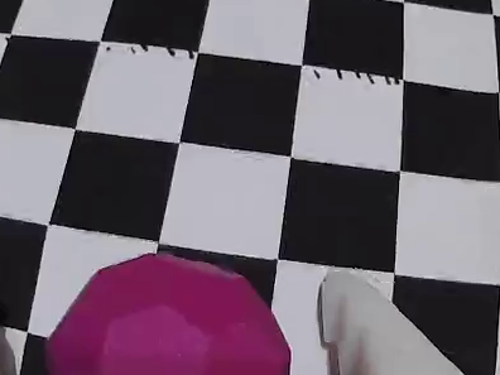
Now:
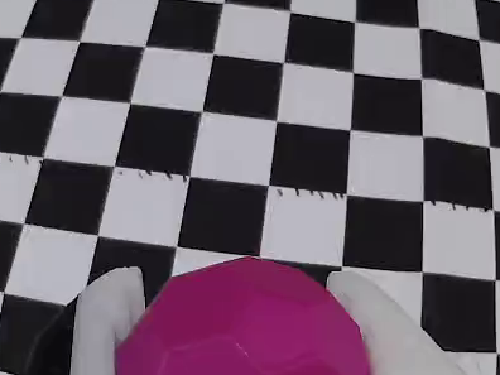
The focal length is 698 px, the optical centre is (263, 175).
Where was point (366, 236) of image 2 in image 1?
[430, 135]
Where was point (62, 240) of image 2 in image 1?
[29, 136]
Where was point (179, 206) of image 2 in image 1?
[184, 89]
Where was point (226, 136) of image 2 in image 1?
[246, 5]
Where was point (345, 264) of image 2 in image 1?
[404, 169]
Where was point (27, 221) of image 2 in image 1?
out of view
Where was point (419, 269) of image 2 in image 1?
[499, 178]
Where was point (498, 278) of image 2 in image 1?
out of view
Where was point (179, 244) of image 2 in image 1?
[183, 138]
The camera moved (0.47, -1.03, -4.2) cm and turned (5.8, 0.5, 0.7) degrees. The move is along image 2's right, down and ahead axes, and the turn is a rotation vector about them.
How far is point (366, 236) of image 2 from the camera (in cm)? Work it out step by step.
In image 1: (430, 135)
Lens distortion: too large to triangulate
Depth by eye: about 16.9 cm
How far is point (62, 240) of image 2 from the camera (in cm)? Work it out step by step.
In image 1: (29, 136)
Lens distortion: too large to triangulate
Depth by eye: about 16.5 cm
